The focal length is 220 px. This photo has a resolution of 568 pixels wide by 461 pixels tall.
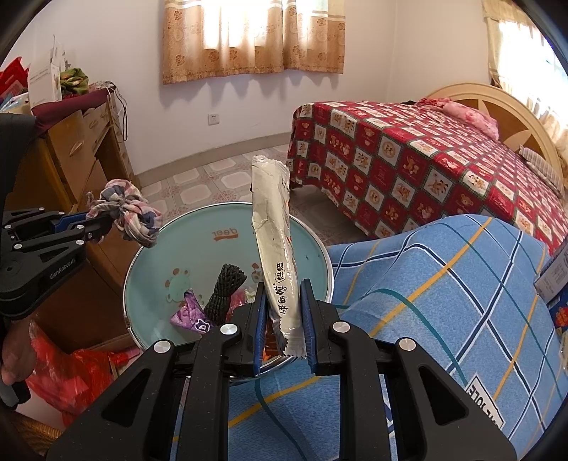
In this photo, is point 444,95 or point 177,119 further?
point 444,95

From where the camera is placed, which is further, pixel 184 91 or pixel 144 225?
pixel 184 91

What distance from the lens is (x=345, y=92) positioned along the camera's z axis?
1852 millimetres

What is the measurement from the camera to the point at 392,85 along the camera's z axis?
2028mm

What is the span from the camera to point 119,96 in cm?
85.4

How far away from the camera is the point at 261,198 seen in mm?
147

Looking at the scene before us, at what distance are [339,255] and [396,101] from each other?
8.939ft

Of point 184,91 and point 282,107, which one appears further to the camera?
point 282,107

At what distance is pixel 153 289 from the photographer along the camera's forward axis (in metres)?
0.242

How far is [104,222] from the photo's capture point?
6.07 inches

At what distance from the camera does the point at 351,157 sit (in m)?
0.779

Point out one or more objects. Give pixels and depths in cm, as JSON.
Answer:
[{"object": "bin", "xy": [227, 227], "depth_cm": 30.4}, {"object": "upright wrapper", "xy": [275, 241], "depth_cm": 12.6}]

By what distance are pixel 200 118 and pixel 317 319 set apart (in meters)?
1.658

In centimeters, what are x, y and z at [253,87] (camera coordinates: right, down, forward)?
(-21.3, -111.7, 140.5)

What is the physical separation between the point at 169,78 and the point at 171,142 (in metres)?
0.488

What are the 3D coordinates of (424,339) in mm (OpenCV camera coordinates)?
(119, 89, 137)

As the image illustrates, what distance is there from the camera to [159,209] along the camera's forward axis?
1220mm

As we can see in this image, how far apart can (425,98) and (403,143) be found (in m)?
1.654
